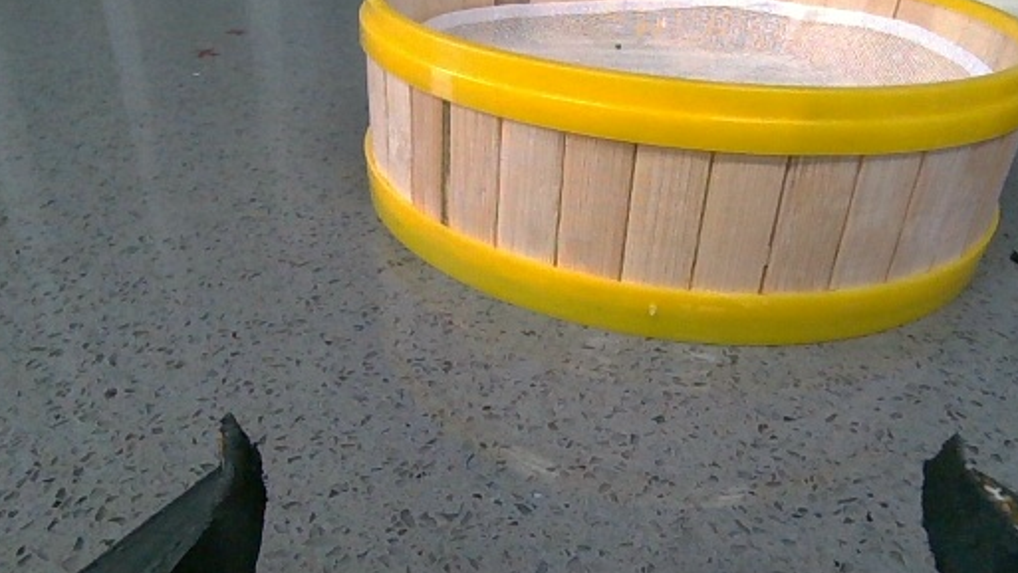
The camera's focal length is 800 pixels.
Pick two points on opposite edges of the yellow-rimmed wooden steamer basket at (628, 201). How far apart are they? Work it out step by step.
Physical span ≈ 18.4 cm
Edges: (370, 107), (1003, 181)
Apparent span = sqrt((1003 - 370)^2 + (181 - 107)^2) = 637 px
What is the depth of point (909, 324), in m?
0.225
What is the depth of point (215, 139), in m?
0.323
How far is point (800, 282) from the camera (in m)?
0.204
